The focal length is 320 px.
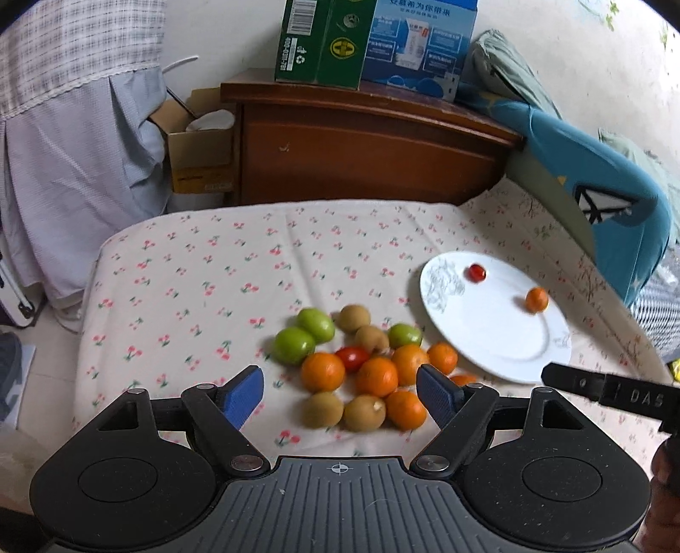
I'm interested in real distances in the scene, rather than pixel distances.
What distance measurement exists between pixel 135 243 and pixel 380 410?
0.324 m

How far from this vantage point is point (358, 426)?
203 mm

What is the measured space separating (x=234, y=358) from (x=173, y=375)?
5.4 cm

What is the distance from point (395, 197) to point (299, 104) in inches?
8.79

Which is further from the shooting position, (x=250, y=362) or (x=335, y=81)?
(x=335, y=81)

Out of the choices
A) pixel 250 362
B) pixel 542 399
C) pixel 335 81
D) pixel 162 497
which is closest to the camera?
pixel 162 497

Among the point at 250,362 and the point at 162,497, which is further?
the point at 250,362

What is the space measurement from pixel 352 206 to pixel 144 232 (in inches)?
11.35

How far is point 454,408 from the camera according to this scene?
0.323 ft

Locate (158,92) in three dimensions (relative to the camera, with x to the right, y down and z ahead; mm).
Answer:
(-364, -400, 462)

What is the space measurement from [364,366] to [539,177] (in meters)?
0.433

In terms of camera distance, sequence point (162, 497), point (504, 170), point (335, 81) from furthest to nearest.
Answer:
point (504, 170) → point (335, 81) → point (162, 497)

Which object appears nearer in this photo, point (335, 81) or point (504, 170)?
point (335, 81)

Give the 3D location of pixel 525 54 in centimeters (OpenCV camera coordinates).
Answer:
(55.8, -71.9, 62.6)

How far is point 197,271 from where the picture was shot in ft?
1.010

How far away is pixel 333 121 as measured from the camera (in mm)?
401

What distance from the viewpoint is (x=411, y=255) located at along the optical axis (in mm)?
394

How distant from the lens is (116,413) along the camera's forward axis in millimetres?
71

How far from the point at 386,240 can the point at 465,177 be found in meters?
0.223

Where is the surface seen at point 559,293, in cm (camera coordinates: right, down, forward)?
(31.8, 0.0, 38.1)

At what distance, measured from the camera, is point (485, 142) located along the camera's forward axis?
45.0 cm

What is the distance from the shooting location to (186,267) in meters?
0.310

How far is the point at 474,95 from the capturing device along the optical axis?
56.5cm
